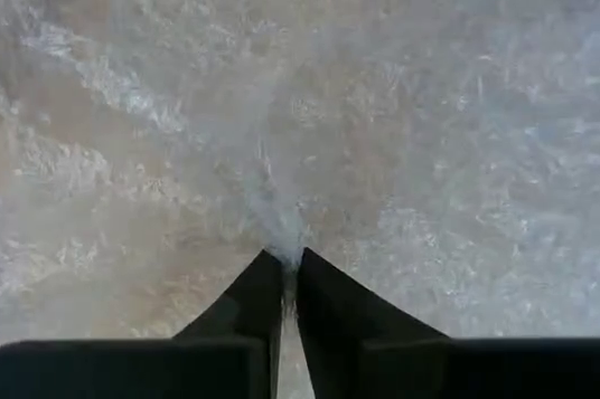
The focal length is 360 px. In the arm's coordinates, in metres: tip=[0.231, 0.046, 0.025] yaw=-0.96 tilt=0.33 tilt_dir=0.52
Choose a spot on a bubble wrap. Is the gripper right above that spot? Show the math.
Bubble wrap: pixel (376, 130)
Going straight down, the gripper lands at: (281, 252)
Gap right in the image ≈ 0.037 m
Gap up in the image ≈ 0.045 m
Image right, in the arm's axes = (cos(yaw), sin(yaw)) = (cos(-0.96), sin(-0.96)) = (0.574, -0.819)
Image up, in the arm's axes = (-sin(yaw), cos(yaw)) = (0.819, 0.574)
Move = gap right × image right + gap up × image up = 0.037 × (0.574, -0.819) + 0.045 × (0.819, 0.574) = (0.058, -0.004) m
New position = tip + move = (0.231, 0.046) + (0.058, -0.004) = (0.289, 0.042) m
Distance to move = √(0.058² + (-0.004)²) = 0.058 m
Lined up (within 0.02 m)? 0.058 ≥ 0.02, so no
